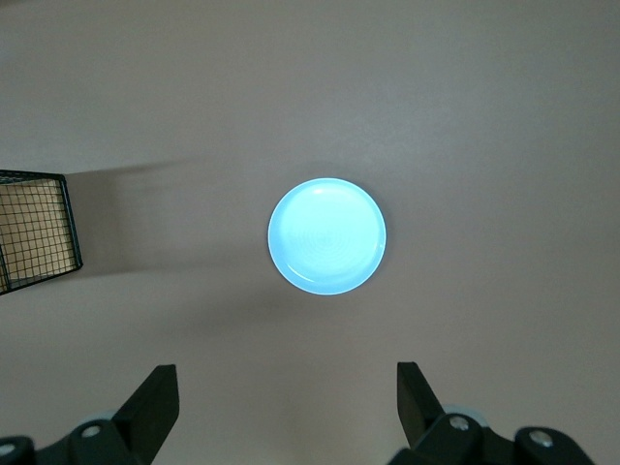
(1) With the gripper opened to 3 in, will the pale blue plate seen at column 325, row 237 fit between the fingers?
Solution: no
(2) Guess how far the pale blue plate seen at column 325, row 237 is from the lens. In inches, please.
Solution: 23.6 in
